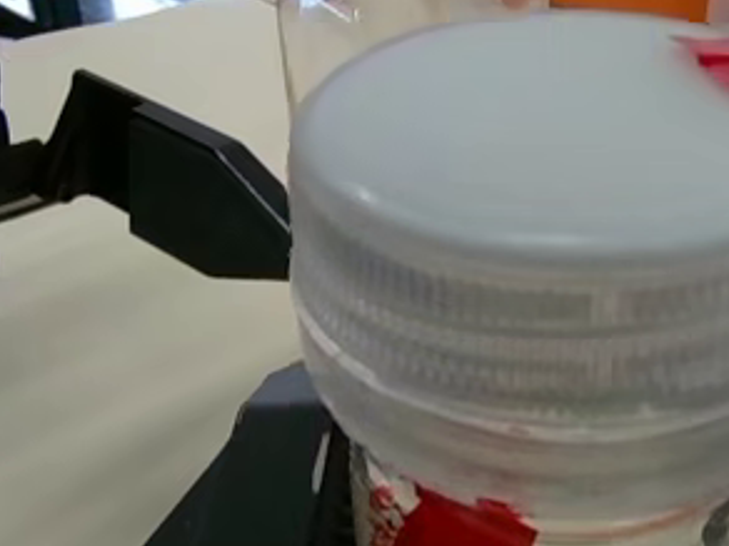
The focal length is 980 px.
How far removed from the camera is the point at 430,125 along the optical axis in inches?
2.54

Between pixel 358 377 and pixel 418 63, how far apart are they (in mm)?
26

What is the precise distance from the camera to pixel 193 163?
182mm

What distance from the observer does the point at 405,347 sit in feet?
0.190

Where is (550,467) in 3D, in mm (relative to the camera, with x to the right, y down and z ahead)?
(11, 12, 58)

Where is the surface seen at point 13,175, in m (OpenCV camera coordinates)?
(-0.069, -0.019, 0.200)

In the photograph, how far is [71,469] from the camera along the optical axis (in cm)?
30.7

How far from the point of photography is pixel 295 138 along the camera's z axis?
6.6cm

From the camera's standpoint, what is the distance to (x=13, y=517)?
0.292m

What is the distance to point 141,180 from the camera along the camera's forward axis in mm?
196

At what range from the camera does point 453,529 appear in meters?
0.063

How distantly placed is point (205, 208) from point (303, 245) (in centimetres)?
12.2

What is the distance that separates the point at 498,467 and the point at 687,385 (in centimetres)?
1.2

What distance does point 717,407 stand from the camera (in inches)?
2.23

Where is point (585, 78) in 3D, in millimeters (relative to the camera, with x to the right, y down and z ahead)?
(16, -14, 70)
